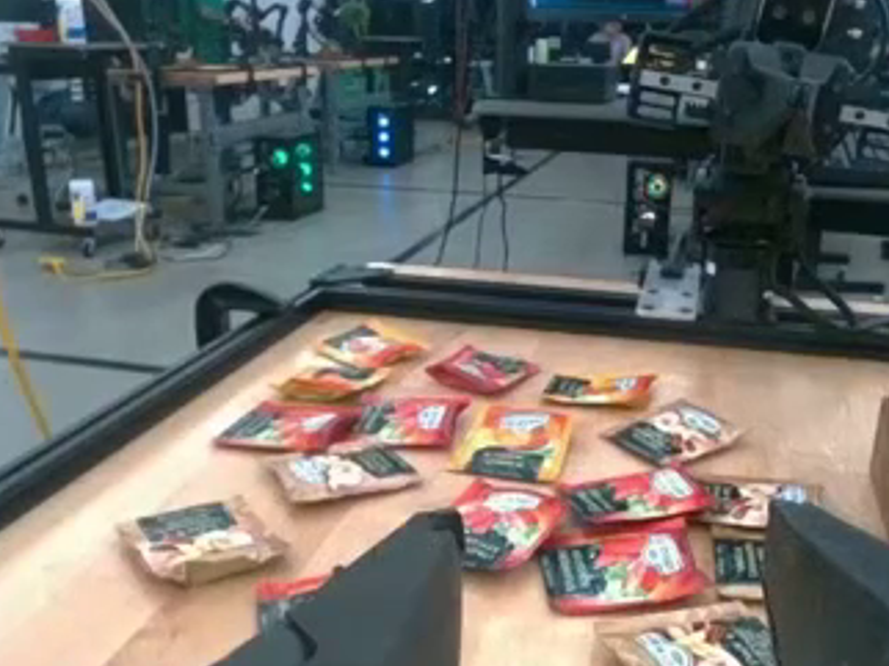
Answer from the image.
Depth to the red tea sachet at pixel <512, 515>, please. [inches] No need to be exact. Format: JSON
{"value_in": 18}
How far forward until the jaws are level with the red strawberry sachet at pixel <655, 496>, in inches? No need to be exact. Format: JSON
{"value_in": 13}
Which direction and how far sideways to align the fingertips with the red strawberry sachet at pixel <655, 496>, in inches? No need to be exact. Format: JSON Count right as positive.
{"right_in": 2}
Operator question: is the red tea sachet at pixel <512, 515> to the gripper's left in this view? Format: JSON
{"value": true}
